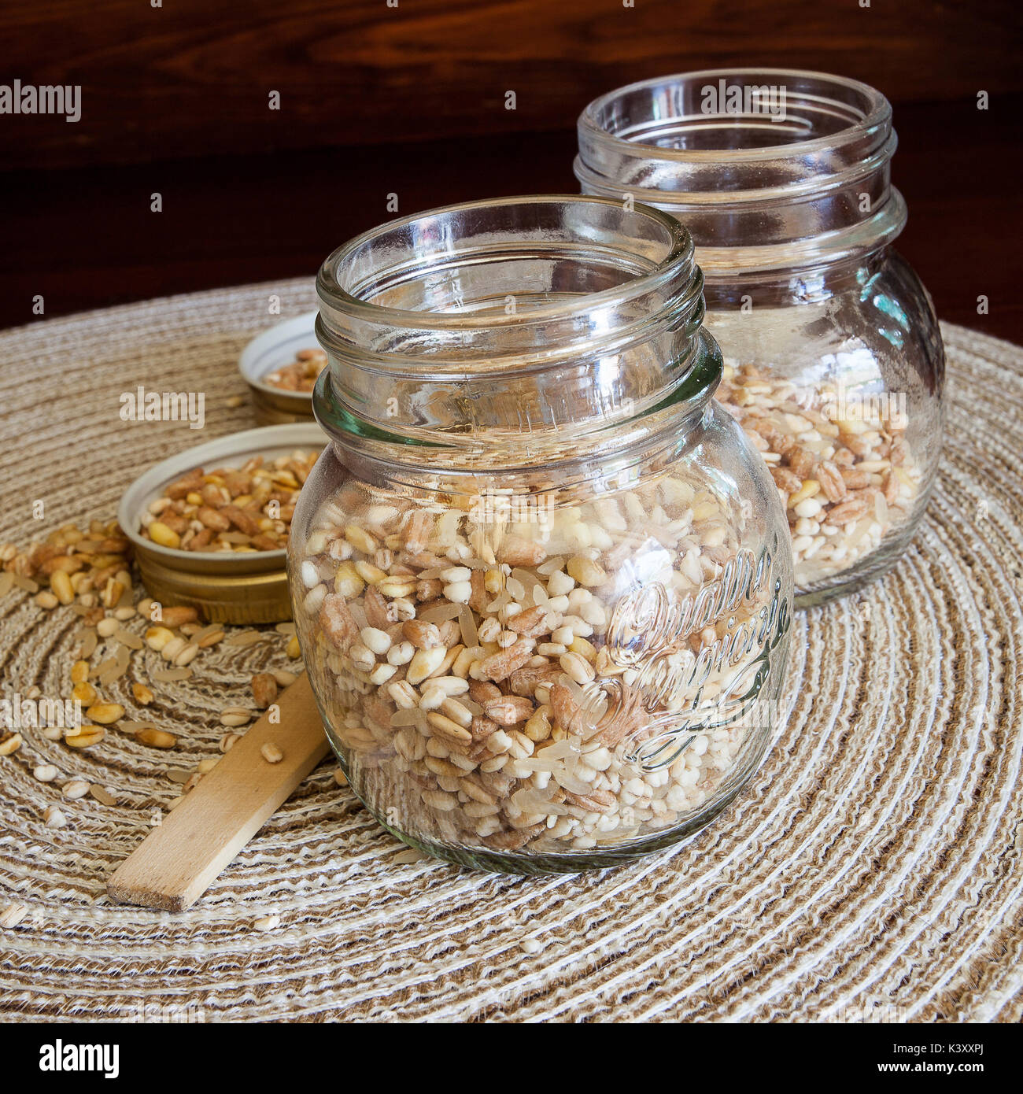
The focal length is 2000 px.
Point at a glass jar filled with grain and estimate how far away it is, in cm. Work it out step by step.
Position in the image: (535, 536)
Endpoints: (496, 202), (574, 870)
Apparent size = √((574 − 496)² + (870 − 202)²) = 673 px
Physical size ≈ 12.3 cm
Depth = focal length × physical size ÷ apparent size = 2000 × 12.3 ÷ 673 = 36.6 cm
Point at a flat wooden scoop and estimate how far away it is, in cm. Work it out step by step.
Position in the image: (224, 808)
Endpoints: (134, 903), (316, 710)
Apparent size = √((316 − 134)² + (903 − 710)²) = 265 px
Physical size ≈ 5.3 cm
Depth = focal length × physical size ÷ apparent size = 2000 × 5.3 ÷ 265 = 40.0 cm
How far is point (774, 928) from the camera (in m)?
0.369
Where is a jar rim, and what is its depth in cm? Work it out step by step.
Position in the image: (549, 312)
Endpoints: (316, 289), (691, 249)
Apparent size = √((691 − 316)² + (289 − 249)²) = 377 px
Physical size ≈ 6.7 cm
Depth = focal length × physical size ÷ apparent size = 2000 × 6.7 ÷ 377 = 35.5 cm
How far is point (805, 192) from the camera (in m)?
0.422
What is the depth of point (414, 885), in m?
0.388
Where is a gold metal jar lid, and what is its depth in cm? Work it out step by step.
Position in the image: (216, 569)
Endpoints: (201, 613), (235, 434)
Apparent size = √((235 − 201)² + (613 − 434)²) = 182 px
Physical size ≈ 4.3 cm
Depth = focal length × physical size ÷ apparent size = 2000 × 4.3 ÷ 182 = 47.3 cm
